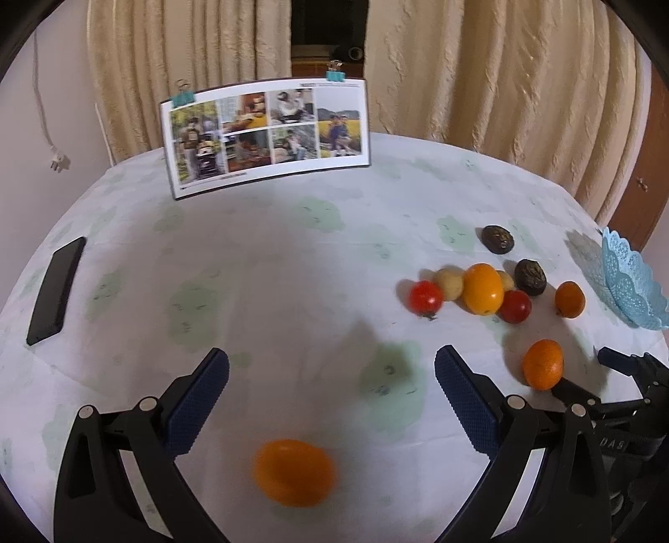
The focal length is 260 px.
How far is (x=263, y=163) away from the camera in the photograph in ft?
1.048

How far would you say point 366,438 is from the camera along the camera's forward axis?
5.04 inches

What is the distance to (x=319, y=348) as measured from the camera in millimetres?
169

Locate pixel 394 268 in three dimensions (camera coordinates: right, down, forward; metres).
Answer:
(0.055, -0.006, 0.224)

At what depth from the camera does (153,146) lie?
62.1cm

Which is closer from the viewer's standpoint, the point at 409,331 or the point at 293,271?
the point at 409,331

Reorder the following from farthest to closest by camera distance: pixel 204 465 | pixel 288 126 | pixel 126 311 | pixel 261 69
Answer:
pixel 261 69 > pixel 288 126 > pixel 126 311 > pixel 204 465

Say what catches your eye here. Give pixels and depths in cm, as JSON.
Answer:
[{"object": "blurred orange fruit", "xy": [295, 472], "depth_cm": 9.3}]

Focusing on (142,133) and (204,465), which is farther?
(142,133)

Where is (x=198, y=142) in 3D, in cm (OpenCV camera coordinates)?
(-17.7, -17.7, 27.3)

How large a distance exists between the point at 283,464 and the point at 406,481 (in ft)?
0.241

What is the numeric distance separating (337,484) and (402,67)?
2.561 feet

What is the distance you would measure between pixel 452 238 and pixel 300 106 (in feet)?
0.862

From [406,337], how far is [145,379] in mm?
195

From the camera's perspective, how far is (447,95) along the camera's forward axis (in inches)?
18.45

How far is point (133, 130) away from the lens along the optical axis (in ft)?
1.758

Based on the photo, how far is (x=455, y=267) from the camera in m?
0.231

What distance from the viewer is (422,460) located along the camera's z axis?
0.117 m
